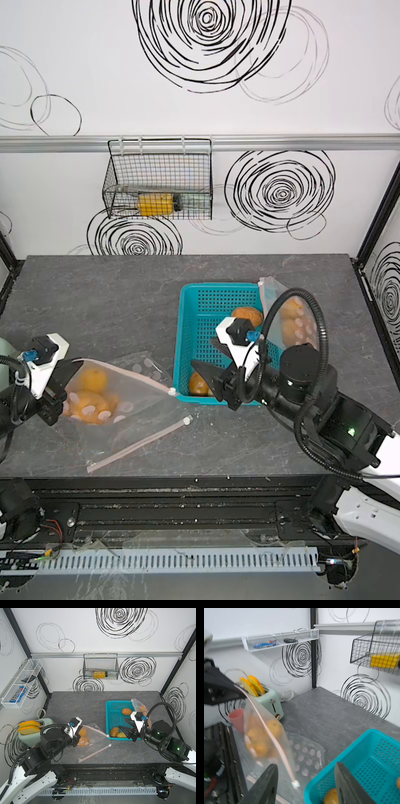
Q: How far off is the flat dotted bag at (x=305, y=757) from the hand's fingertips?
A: About 0.394m
